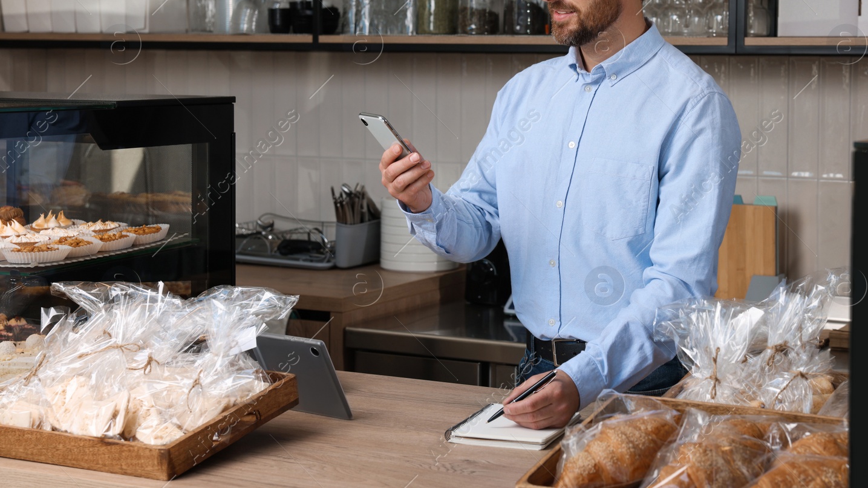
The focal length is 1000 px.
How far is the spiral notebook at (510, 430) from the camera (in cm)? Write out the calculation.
Edge pixels: (455, 424), (562, 434)
True size ≈ 14.3 cm
Size in the image = √((562 − 455)² + (434 − 424)²) = 107 px
Depth = focal length × true size / size in the image = 1000 × 14.3 / 107 = 133.6 cm
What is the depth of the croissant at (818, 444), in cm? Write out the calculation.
Edge pixels: (787, 448), (848, 448)
True size ≈ 6.1 cm
Size in the image = 848 − 787 = 61 px
Depth = focal length × true size / size in the image = 1000 × 6.1 / 61 = 100.0 cm
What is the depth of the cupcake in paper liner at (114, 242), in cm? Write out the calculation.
Edge pixels: (93, 237), (135, 237)
True size ≈ 7.2 cm
Size in the image = 135 − 93 = 42 px
Depth = focal length × true size / size in the image = 1000 × 7.2 / 42 = 171.4 cm
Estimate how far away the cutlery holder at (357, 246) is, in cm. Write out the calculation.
Edge pixels: (357, 223), (357, 265)
True size ≈ 13.1 cm
Size in the image = 265 − 223 = 42 px
Depth = focal length × true size / size in the image = 1000 × 13.1 / 42 = 311.9 cm
